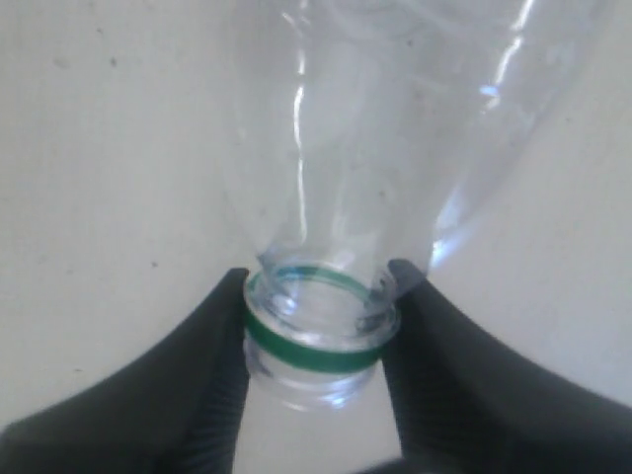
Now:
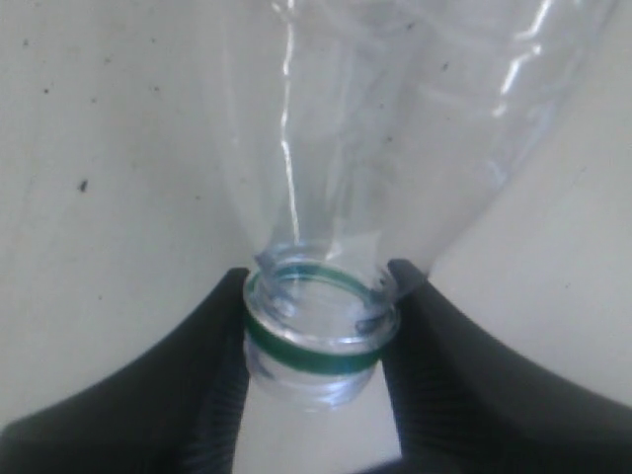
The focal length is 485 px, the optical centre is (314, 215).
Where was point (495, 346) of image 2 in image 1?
on the gripper
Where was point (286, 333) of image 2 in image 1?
moved
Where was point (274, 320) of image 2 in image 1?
moved
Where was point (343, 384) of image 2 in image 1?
moved
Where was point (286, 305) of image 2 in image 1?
moved
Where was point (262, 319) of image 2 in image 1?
moved
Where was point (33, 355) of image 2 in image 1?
hidden
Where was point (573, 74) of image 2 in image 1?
out of view
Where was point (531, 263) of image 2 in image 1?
out of view
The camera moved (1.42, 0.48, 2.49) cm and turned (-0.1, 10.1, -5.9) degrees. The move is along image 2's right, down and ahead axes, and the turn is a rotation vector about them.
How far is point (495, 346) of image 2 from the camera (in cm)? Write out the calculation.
Match in image 1: it moves with the camera, so can't triangulate
Depth by eye ≈ 8.7 cm
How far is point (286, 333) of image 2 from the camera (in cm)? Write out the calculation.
Match in image 1: it moved, so can't triangulate
Depth by eye ≈ 10.8 cm
